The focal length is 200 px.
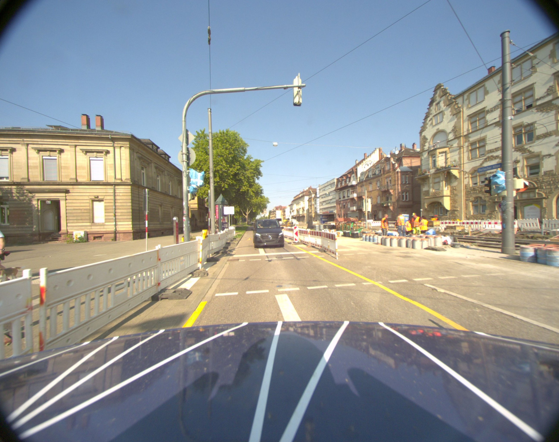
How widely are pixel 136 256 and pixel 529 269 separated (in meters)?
15.7

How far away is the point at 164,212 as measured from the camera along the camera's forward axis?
83.8 feet

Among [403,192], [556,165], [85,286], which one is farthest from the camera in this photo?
[403,192]

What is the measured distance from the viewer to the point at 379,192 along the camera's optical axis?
45.3m

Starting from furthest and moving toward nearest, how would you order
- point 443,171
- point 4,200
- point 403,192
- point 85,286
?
point 403,192
point 443,171
point 4,200
point 85,286

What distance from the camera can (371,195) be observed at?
4815cm

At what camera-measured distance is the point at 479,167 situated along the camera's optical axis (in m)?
25.3

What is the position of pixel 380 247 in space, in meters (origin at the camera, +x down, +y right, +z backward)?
(1.45, 5.85, -11.54)

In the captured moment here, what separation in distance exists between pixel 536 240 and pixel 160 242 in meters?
27.0

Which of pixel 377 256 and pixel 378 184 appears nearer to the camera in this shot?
pixel 377 256

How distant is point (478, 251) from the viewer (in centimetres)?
925

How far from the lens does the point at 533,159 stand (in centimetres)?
2061

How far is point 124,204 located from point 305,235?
17.1m

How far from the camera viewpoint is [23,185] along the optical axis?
17026 mm

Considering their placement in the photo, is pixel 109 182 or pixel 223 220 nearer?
pixel 109 182

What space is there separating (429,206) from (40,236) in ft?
155

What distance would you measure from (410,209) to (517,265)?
38.3 m

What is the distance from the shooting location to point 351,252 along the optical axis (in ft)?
33.3

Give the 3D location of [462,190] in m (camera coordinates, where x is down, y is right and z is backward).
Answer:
(-4.52, 25.10, -27.13)

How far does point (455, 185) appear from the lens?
2796cm

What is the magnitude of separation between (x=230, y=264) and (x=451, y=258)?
30.1 feet

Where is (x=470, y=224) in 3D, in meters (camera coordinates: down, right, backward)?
(0.17, 20.43, -21.09)

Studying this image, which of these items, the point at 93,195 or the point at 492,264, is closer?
the point at 492,264
